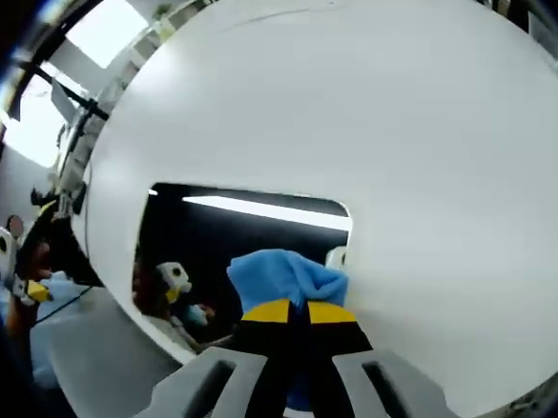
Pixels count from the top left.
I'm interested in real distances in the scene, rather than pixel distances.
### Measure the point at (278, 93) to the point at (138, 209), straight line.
~0.222 meters

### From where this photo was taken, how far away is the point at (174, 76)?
~0.303 meters

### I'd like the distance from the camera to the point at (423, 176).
~0.122 meters

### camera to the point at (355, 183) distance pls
~0.138 meters

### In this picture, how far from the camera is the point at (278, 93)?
~0.187 meters

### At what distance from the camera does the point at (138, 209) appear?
~0.218 meters

